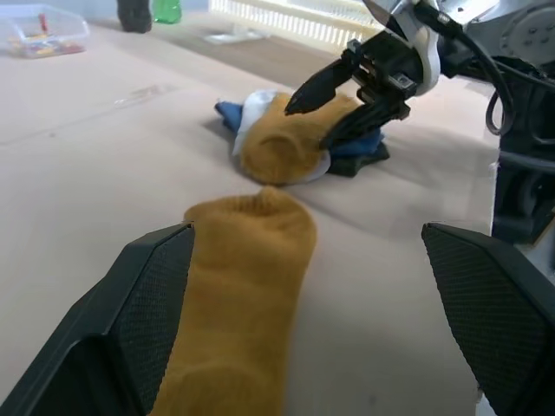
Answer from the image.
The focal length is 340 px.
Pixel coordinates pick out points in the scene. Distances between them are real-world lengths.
Measured point to point, point (241, 172) and point (50, 148) are 16.8 centimeters apart.
Along the camera's viewing axis, point (305, 276) is 21.2 centimeters out.
Between point (375, 393) and point (120, 265), the one closer to the camera is point (120, 265).
Depth-wise, point (321, 41) exceeds point (241, 172) by 19.9 centimeters.
Of point (223, 64) and point (50, 148), the one with the larger depth is point (223, 64).
